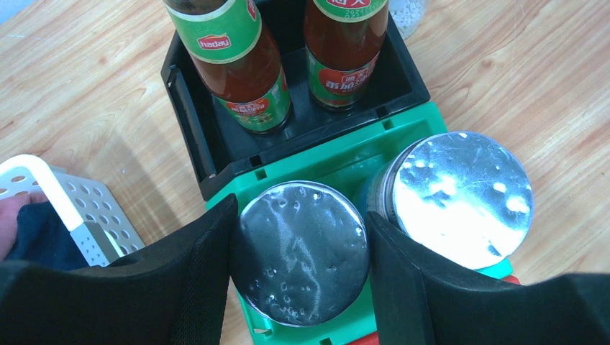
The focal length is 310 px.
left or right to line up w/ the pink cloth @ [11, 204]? Left.
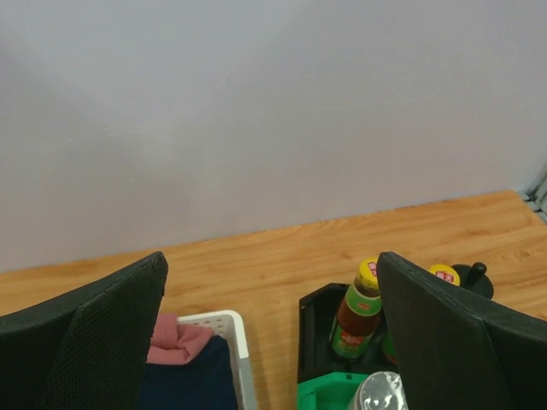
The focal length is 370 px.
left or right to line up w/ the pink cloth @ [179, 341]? Left.
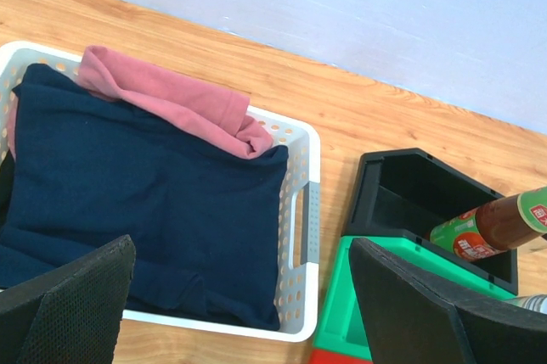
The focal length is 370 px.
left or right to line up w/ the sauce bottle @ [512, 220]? Right.
